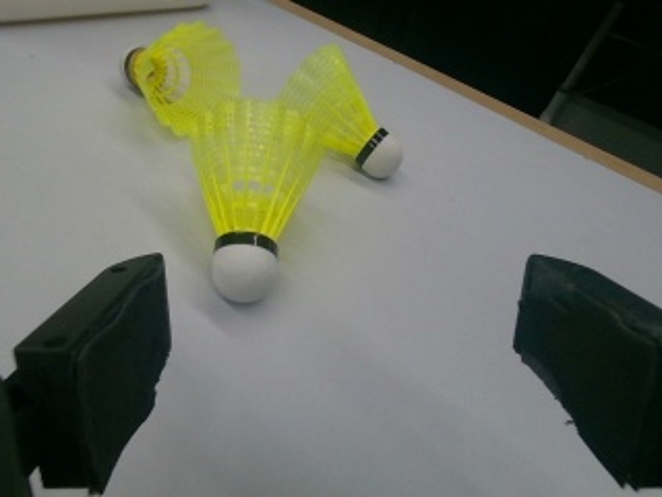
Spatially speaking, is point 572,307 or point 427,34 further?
point 427,34

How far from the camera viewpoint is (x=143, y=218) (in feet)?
0.682

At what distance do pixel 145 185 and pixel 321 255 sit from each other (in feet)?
0.319

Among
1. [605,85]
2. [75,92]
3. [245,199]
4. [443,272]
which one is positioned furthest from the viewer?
[605,85]

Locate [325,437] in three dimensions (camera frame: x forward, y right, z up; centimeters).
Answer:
(15.4, -0.2, -6.5)

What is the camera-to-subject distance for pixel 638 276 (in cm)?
27.6

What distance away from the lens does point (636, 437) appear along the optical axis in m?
0.071

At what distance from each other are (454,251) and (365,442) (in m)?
0.126

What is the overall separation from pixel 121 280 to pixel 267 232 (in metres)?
0.104

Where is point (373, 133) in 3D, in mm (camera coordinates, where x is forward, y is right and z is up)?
(270, 25, 69)

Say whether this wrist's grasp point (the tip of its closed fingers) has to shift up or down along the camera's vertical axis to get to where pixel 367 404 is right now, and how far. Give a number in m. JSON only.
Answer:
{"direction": "down", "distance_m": 0.051}

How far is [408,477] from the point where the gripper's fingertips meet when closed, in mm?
83

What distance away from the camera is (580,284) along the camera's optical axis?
8.4 centimetres

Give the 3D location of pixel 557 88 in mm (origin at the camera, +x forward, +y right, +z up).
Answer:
(1506, 738, 525)

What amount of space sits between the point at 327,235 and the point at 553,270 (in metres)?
0.151

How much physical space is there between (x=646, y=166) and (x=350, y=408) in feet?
5.616

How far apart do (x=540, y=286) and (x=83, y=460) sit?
3.40 inches

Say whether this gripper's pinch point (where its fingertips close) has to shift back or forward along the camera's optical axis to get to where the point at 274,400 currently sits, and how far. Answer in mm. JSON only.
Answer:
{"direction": "forward", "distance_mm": 46}

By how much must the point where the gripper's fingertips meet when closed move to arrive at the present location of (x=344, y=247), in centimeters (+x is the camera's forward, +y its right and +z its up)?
(11.7, 0.4, 0.7)

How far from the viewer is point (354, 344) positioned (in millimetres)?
186

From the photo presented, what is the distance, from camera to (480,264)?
0.247 metres

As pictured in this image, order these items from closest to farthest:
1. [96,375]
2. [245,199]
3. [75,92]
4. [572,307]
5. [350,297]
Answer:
[96,375], [572,307], [245,199], [350,297], [75,92]

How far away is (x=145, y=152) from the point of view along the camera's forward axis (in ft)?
0.809

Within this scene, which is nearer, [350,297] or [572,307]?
[572,307]

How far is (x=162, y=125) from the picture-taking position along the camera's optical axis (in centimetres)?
26.0

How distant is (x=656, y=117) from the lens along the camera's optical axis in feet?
4.698

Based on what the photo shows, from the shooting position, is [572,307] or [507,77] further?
[507,77]
